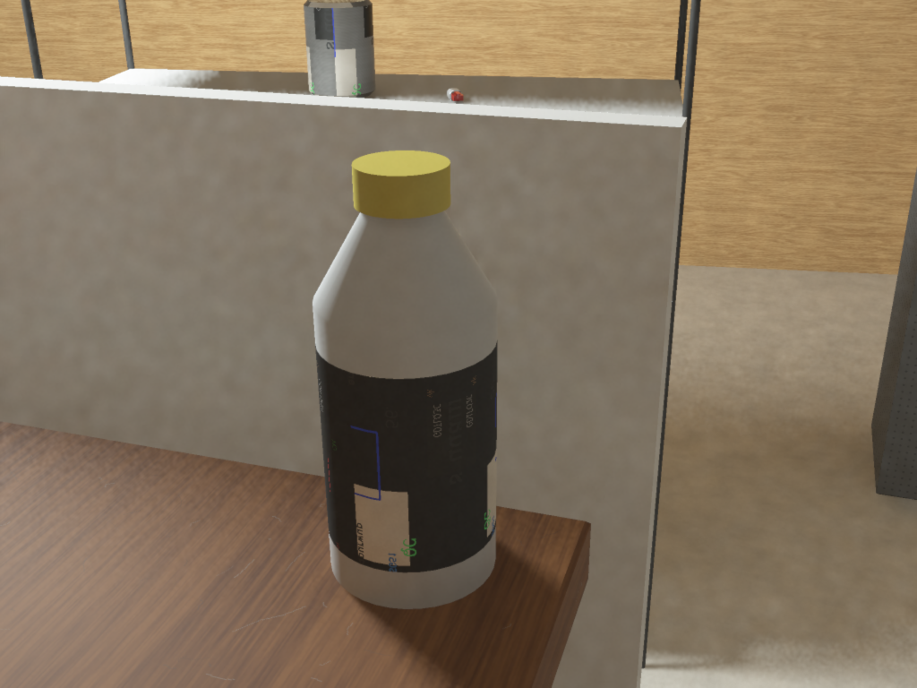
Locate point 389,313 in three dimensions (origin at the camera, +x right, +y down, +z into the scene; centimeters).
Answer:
(-2.0, -0.9, 31.2)

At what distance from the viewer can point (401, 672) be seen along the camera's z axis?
0.326 m

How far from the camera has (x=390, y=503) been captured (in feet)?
1.104

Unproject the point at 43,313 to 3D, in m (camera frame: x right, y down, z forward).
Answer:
(-0.235, -0.018, 0.596)

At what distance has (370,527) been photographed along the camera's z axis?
34.3 centimetres

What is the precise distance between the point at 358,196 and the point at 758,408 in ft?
6.480

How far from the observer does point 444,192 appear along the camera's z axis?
317 millimetres

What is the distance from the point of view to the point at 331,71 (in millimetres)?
1261

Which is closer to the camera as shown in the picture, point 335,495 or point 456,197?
point 335,495

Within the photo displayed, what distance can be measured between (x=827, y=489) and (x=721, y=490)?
7.54 inches

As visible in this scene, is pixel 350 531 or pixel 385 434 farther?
pixel 350 531

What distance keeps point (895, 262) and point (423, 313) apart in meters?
2.812

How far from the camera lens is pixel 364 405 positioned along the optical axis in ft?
1.063

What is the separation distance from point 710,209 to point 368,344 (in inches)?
105.28

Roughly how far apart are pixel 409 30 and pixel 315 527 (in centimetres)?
255.7

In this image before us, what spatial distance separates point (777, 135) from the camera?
108.60 inches

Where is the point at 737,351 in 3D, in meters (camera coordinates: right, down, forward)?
(0.643, 0.018, 2.424)

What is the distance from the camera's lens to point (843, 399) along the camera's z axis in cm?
220.3

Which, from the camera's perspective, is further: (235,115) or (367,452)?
(235,115)

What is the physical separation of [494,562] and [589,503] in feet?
0.548

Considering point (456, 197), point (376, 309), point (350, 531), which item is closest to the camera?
point (376, 309)

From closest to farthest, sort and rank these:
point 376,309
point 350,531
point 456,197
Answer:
point 376,309, point 350,531, point 456,197

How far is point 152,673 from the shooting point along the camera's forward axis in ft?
1.072
